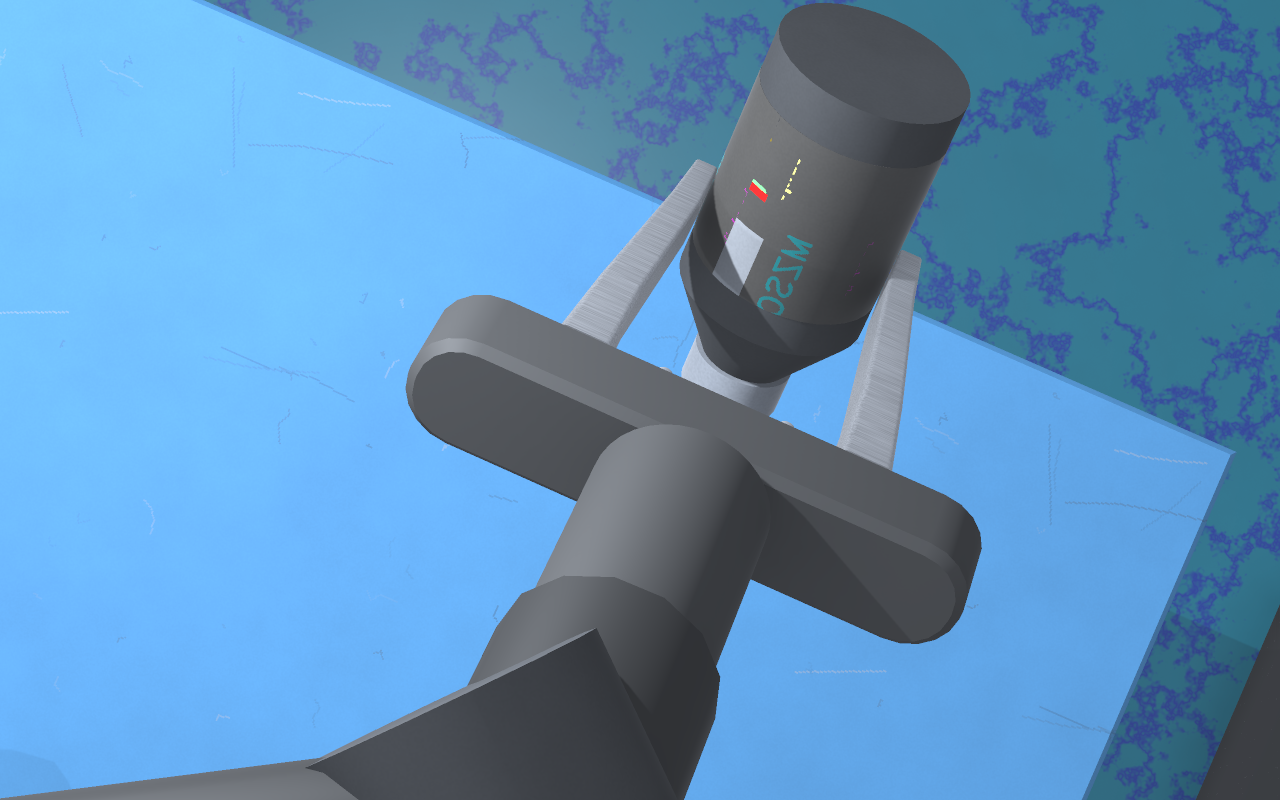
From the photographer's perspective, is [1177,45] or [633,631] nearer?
[633,631]

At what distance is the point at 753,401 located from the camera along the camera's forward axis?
3.190 ft

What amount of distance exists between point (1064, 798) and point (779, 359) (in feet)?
1.106

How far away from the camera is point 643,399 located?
2.739ft

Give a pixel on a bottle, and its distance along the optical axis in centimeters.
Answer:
(815, 196), 91.4 centimeters

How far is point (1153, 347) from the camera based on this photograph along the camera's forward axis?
1966mm

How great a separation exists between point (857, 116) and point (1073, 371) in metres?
1.088

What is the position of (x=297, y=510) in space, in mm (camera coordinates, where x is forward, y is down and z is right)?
(1228, 41, -126)

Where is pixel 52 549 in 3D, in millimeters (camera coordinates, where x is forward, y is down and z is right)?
(1228, 55, -216)

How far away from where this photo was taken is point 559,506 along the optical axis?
1.228 meters

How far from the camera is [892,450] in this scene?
865mm

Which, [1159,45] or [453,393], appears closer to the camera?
[453,393]

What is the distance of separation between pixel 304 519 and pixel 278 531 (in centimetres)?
1.1

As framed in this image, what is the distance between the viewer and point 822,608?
0.844 m

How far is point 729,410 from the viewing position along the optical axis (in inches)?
33.21

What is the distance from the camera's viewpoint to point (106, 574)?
1.227m

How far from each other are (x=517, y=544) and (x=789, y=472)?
1.333ft

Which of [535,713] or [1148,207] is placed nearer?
[535,713]
